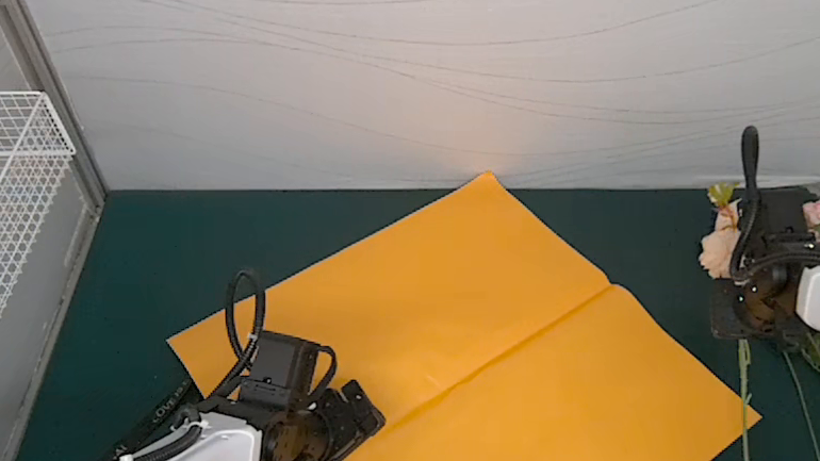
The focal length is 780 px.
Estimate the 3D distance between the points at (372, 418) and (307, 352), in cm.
12.4
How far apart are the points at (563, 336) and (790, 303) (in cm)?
40.4
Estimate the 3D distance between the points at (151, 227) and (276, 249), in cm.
20.8
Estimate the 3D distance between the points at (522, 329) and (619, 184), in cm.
36.3
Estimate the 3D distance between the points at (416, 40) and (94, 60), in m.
0.447
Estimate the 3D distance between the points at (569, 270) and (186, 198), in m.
0.609
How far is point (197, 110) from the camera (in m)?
1.145
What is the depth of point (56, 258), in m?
1.182
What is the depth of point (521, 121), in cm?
117.2
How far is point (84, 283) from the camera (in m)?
1.129
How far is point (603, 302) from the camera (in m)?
1.109
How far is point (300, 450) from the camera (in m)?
0.779
